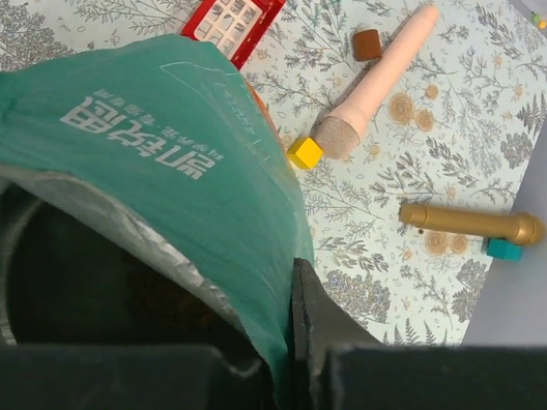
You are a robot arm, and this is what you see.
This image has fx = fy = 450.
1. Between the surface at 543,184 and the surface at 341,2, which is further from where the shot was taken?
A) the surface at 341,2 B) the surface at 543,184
B) the surface at 543,184
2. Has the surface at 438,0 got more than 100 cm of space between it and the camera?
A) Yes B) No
B) No
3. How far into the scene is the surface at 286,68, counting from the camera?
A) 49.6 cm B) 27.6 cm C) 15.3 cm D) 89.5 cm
A) 49.6 cm
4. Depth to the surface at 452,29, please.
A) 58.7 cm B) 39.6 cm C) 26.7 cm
A) 58.7 cm
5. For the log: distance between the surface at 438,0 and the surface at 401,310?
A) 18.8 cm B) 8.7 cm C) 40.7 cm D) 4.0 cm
C) 40.7 cm
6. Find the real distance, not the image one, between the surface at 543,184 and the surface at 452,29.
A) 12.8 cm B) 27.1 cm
B) 27.1 cm
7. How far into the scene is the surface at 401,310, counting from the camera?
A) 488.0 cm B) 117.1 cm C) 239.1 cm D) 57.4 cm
D) 57.4 cm
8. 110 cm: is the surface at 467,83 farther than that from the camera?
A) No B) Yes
A) No
